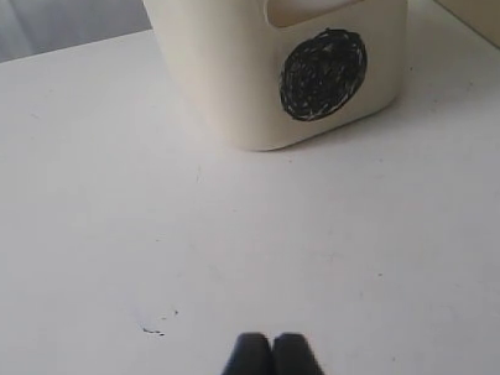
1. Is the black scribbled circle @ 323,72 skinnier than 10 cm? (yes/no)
yes
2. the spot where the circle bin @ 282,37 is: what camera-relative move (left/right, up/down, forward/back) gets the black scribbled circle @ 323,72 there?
left by 3.0 cm; up by 1.5 cm; back by 3.1 cm
